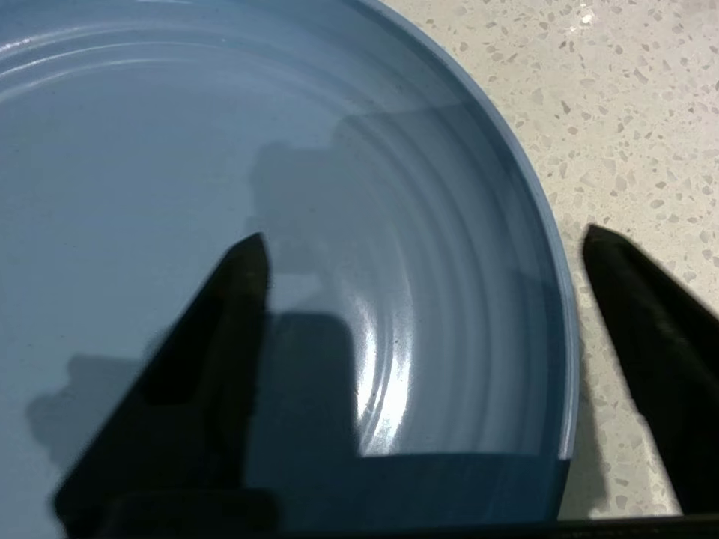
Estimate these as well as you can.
The estimated distance from the point at [449, 114] to the desk at [674, 112] is 8.1 cm.
From where the picture was taken, the desk at [674, 112] is about 15.2 cm away.
distance from the point at [364, 418] to the point at [529, 438] is roughly 4.1 cm
Depth comparison of the point at [415, 224] and the point at [597, 40]: the farther is the point at [597, 40].
The camera's distance to the point at [4, 320] comes out to 13.3 cm.
